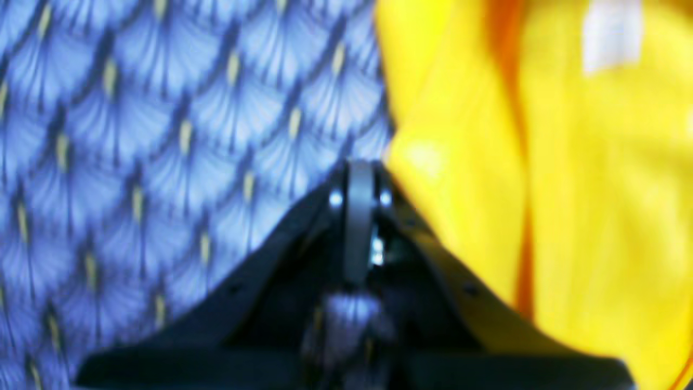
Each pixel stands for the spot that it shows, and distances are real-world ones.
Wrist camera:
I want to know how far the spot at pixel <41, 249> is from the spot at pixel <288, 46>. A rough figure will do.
Best guess: 11 cm.
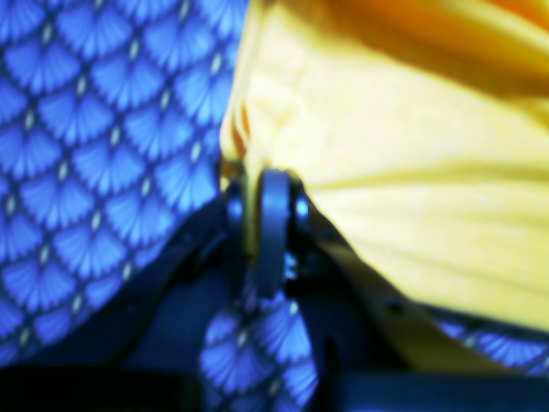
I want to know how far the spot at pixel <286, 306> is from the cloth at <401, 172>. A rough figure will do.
Best guess: 7 cm.
